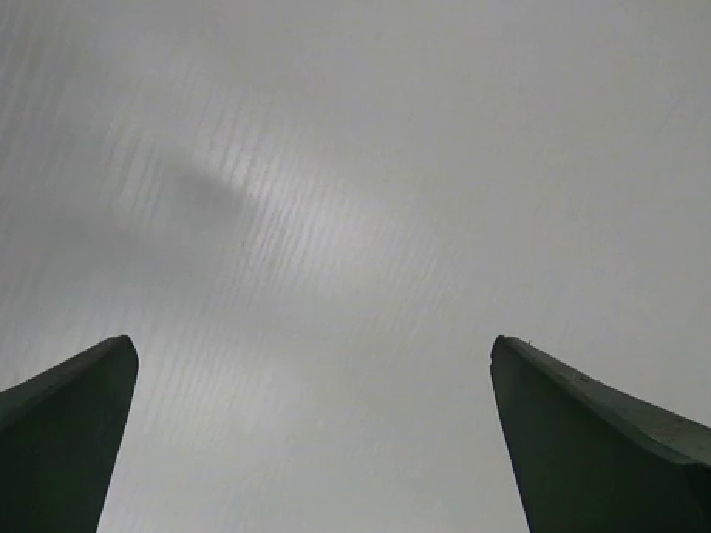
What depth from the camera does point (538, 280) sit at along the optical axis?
11.94 inches

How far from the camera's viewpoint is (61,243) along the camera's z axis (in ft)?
0.67

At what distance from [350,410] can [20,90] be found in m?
0.18

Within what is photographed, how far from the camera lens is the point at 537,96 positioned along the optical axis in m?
0.28

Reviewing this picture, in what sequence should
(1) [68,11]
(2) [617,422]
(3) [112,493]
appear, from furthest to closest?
(3) [112,493], (1) [68,11], (2) [617,422]

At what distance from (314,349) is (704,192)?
23.5 centimetres

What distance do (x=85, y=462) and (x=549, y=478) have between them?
0.09 m

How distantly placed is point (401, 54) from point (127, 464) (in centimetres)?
19.6

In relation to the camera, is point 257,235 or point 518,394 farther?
point 257,235

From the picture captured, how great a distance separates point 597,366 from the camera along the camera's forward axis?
0.34 meters

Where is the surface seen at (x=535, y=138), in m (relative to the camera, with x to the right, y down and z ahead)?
(0.081, -0.058, 0.282)

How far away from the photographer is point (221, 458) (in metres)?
0.25

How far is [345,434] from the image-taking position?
0.28 m

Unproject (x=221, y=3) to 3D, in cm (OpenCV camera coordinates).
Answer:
(-4.7, -9.1, 21.0)

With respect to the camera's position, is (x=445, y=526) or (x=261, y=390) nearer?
(x=261, y=390)

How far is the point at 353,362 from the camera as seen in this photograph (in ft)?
0.88

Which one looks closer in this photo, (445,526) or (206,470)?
(206,470)

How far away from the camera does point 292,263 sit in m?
0.24

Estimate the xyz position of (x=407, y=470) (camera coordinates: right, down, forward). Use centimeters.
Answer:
(2.4, 10.1, 29.7)

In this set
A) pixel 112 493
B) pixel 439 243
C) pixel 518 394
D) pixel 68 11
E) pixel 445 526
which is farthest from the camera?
pixel 445 526

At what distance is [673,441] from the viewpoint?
8.5 centimetres

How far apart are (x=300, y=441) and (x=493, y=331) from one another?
0.11 m

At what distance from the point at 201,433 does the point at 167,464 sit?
0.02 metres
